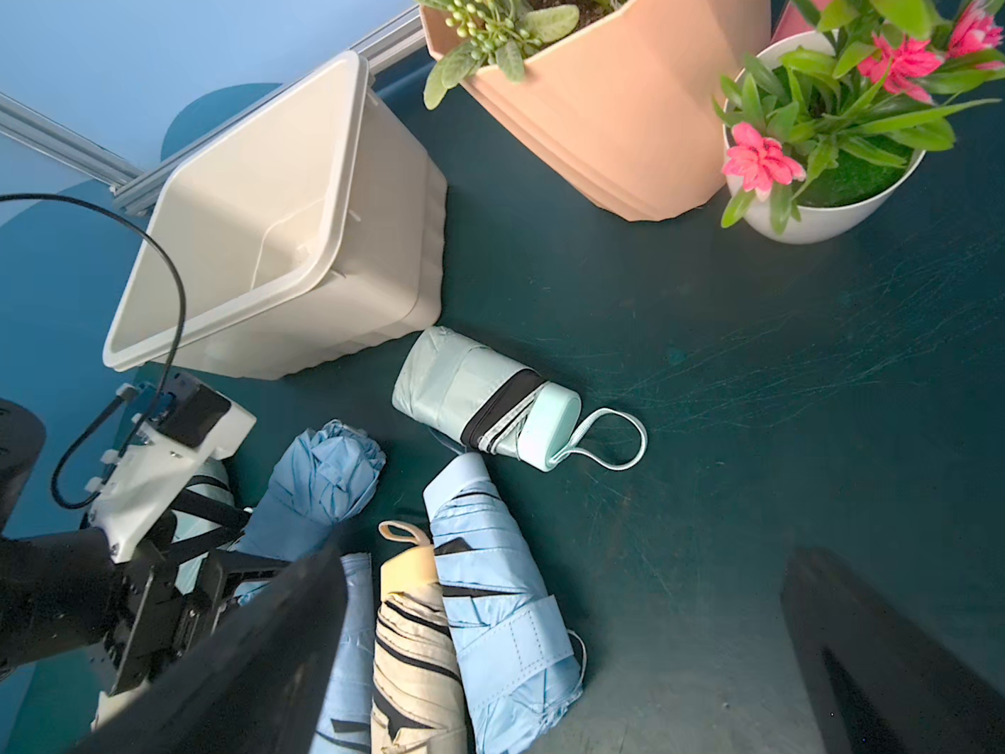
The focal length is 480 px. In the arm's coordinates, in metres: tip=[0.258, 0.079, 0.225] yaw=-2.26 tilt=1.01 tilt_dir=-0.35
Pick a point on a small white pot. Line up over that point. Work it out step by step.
Small white pot: pixel (828, 223)
Spot straight below the gripper: (739, 581)
Gap right in the picture ≈ 0.081 m
Gap up in the picture ≈ 0.163 m
Picture right, in the arm's axes = (cos(yaw), sin(yaw)) = (cos(-2.26), sin(-2.26)) = (-0.636, -0.772)
Picture up, in the arm's axes = (-sin(yaw), cos(yaw)) = (0.772, -0.636)
Move = gap right · picture right + gap up · picture up = 0.081 · (-0.636, -0.772) + 0.163 · (0.772, -0.636) = (0.074, -0.166) m
Goal = tip + move = (0.258, 0.079) + (0.074, -0.166) = (0.332, -0.087) m
Distance to move = √(0.074² + (-0.166)²) = 0.182 m
Lined up already (within 0.02 m)? 0.182 ≥ 0.02, so no
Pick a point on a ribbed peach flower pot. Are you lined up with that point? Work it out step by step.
Ribbed peach flower pot: pixel (610, 105)
Spot straight below the gripper: (739, 581)
Gap right in the picture ≈ -0.009 m
Gap up in the picture ≈ 0.205 m
Picture right, in the arm's axes = (cos(yaw), sin(yaw)) = (cos(-2.26), sin(-2.26)) = (-0.636, -0.772)
Picture up, in the arm's axes = (-sin(yaw), cos(yaw)) = (0.772, -0.636)
Move = gap right · picture right + gap up · picture up = -0.009 · (-0.636, -0.772) + 0.205 · (0.772, -0.636) = (0.164, -0.123) m
Goal = tip + move = (0.258, 0.079) + (0.164, -0.123) = (0.422, -0.044) m
Distance to move = √(0.164² + (-0.123)²) = 0.205 m
Lined up (within 0.02 m)? 0.205 ≥ 0.02, so no
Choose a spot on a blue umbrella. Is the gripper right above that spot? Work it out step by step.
Blue umbrella: pixel (515, 655)
Spot straight below the gripper: (739, 581)
Gap right in the picture ≈ -0.126 m
Gap up in the picture ≈ -0.038 m
Picture right, in the arm's axes = (cos(yaw), sin(yaw)) = (cos(-2.26), sin(-2.26)) = (-0.636, -0.772)
Picture up, in the arm's axes = (-sin(yaw), cos(yaw)) = (0.772, -0.636)
Move = gap right · picture right + gap up · picture up = -0.126 · (-0.636, -0.772) + (-0.038) · (0.772, -0.636) = (0.051, 0.121) m
Goal = tip + move = (0.258, 0.079) + (0.051, 0.121) = (0.309, 0.200) m
Distance to move = √(0.051² + 0.121²) = 0.131 m
Lined up (within 0.02 m)? 0.131 ≥ 0.02, so no
